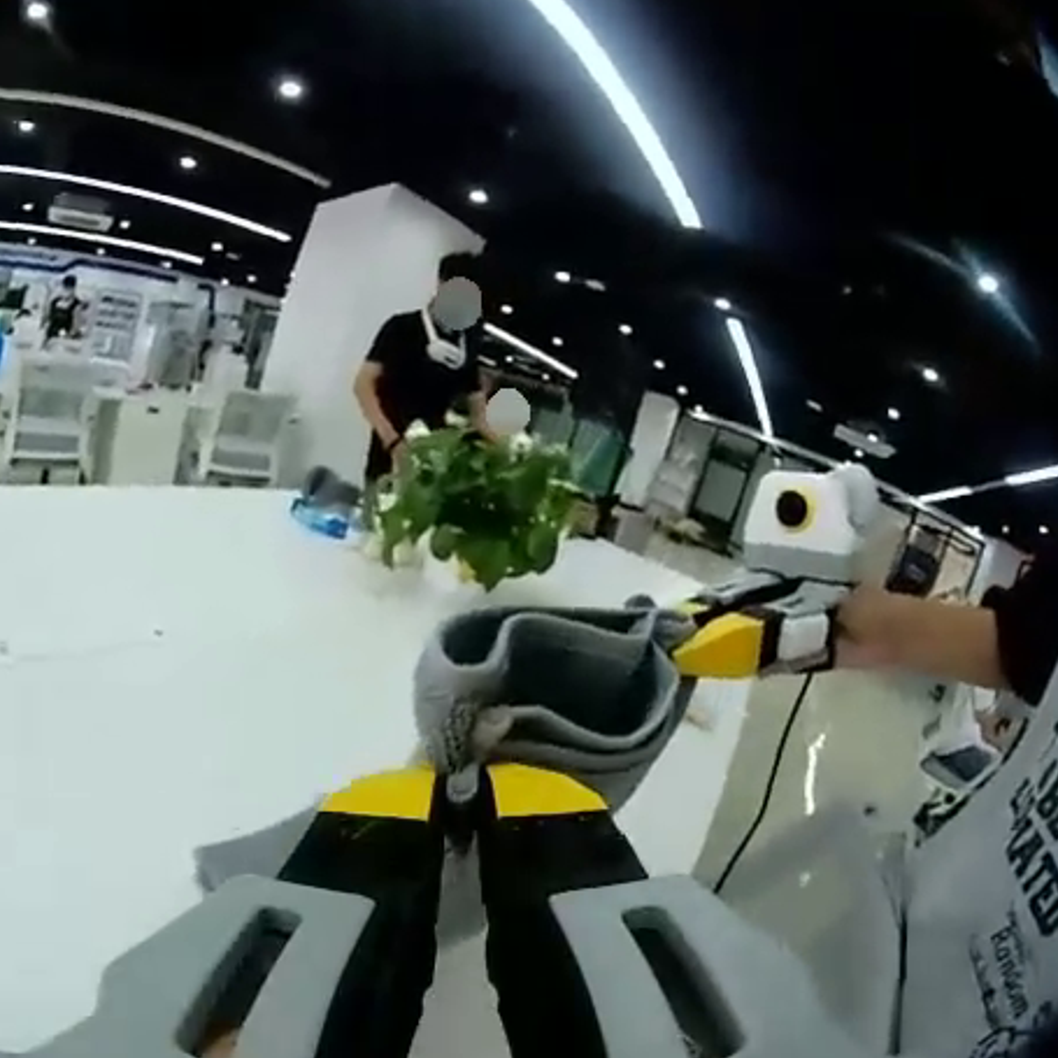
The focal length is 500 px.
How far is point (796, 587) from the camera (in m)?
0.263
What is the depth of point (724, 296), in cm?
336.5
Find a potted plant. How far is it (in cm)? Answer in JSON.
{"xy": [491, 503], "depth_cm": 80.5}
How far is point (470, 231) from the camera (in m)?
3.398
